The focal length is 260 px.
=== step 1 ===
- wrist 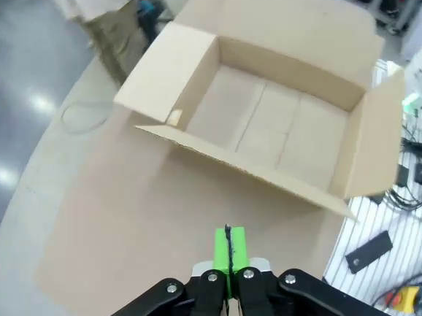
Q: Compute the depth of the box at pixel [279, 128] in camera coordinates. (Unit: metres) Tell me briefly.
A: 0.58m or so.
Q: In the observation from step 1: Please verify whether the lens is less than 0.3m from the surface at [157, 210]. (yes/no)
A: No.
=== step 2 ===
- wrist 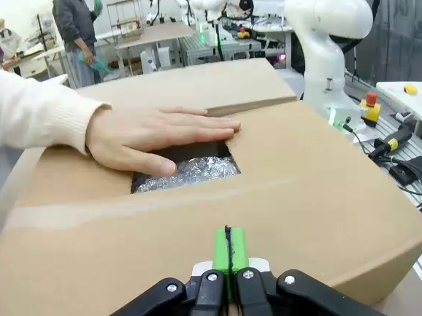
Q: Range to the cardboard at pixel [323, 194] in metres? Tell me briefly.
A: Roughly 0.19m.
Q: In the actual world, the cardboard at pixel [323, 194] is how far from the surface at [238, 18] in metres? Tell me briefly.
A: Around 2.60m.
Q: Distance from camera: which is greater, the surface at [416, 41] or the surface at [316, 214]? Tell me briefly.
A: The surface at [416, 41].
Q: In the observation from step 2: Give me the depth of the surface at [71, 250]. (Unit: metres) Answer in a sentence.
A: The surface at [71, 250] sits about 0.16m away.
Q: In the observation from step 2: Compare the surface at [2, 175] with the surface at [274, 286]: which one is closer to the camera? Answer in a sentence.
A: Pretty sure it's the surface at [274, 286].
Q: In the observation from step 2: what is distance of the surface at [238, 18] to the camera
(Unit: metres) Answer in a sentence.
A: The camera is 2.37m from the surface at [238, 18].
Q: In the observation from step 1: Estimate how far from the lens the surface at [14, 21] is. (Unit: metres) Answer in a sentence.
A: I'd say 2.17m.
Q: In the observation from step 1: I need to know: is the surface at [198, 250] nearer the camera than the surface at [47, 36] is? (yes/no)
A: Yes.
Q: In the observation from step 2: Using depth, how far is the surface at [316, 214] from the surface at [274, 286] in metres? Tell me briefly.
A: Estimated: 0.09m.
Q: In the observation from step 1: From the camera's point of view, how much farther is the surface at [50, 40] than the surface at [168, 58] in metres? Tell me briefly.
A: Approximately 1.43m.
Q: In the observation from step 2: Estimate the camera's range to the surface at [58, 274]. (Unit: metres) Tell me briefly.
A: Looks like 0.15m.
